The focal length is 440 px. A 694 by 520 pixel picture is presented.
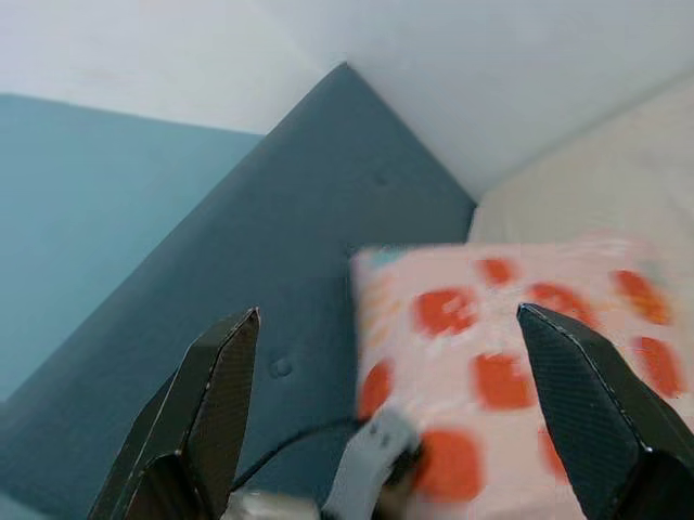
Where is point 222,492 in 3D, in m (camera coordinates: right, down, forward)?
(-0.024, 0.046, 0.084)

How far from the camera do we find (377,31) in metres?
0.83

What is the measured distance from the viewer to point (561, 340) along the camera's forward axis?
9.3 centimetres

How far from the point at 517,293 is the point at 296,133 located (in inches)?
18.25

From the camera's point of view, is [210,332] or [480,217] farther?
[480,217]

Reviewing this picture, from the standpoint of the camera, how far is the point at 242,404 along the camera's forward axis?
9.7 centimetres

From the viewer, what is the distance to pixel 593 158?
2.727ft

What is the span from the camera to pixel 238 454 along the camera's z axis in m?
0.09

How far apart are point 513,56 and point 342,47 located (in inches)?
12.68

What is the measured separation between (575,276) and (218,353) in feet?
1.66

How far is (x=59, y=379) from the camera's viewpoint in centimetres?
40.2

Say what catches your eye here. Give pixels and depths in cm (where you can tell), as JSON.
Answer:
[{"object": "pillow", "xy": [499, 368], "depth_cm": 43.4}, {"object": "blue padded headboard", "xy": [325, 217]}]

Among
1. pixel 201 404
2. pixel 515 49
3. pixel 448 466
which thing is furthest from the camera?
pixel 515 49

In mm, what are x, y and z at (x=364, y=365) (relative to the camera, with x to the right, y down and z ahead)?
(22, 137, 537)

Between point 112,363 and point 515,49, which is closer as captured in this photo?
point 112,363

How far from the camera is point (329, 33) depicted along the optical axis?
2.781ft

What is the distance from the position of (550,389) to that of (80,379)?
44.0cm

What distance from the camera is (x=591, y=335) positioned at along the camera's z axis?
3.56 inches
